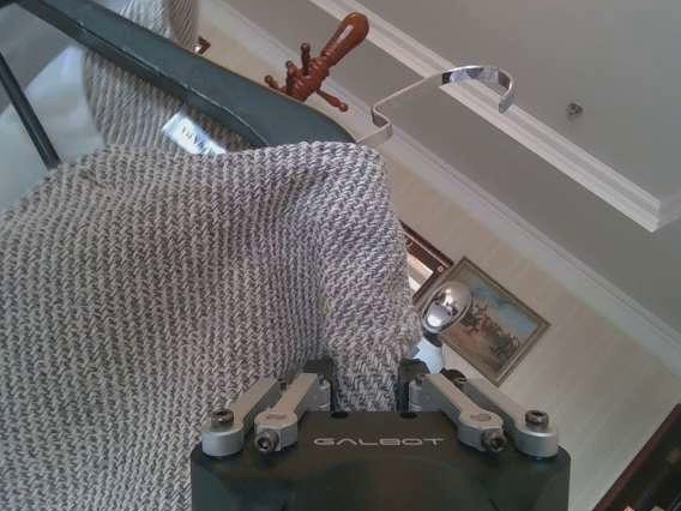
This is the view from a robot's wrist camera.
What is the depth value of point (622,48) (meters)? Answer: Maybe 1.955m.
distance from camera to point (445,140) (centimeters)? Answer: Roughly 352.0cm from the viewpoint.
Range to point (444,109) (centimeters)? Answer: I'd say 315.5cm.
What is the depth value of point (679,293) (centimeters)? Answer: Estimated at 289.2cm.
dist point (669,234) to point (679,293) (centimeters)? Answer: About 62.0cm.
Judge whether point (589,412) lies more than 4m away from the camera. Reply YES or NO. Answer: NO
